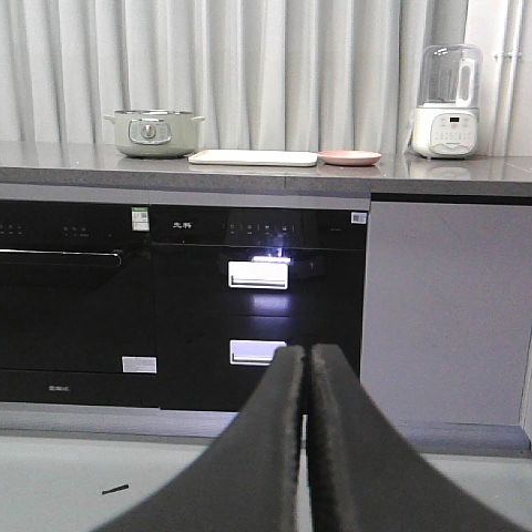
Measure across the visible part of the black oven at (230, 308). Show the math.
True size ≈ 58.6 cm
Edge pixels: (155, 306), (361, 312)
Size in pixels = √((361 - 155)² + (312 - 306)²) = 206 px
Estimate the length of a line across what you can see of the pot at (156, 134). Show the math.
True size ≈ 23.9 cm
Edge pixels: (115, 134), (196, 134)
Size in pixels = 196 - 115 = 81 px
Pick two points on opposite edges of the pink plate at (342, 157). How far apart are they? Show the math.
True size ≈ 18.2 cm
Edge pixels: (319, 157), (380, 157)
Size in pixels = 380 - 319 = 61 px
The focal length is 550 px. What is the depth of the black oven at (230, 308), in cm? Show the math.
Distance from the camera = focal length × true size / size in pixels = 550 × 58.6 / 206 = 156.5 cm
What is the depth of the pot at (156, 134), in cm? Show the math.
Distance from the camera = focal length × true size / size in pixels = 550 × 23.9 / 81 = 162.3 cm
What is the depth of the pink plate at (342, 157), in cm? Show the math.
Distance from the camera = focal length × true size / size in pixels = 550 × 18.2 / 61 = 164.1 cm
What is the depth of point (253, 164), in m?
1.612
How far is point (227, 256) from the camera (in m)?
1.520
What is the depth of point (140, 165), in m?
1.551
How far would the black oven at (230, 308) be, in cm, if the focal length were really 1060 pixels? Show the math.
Distance from the camera = focal length × true size / size in pixels = 1060 × 58.6 / 206 = 301.5 cm
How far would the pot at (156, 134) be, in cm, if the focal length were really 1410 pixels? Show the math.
Distance from the camera = focal length × true size / size in pixels = 1410 × 23.9 / 81 = 416.0 cm
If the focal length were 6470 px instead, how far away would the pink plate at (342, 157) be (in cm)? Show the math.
Distance from the camera = focal length × true size / size in pixels = 6470 × 18.2 / 61 = 1930.4 cm
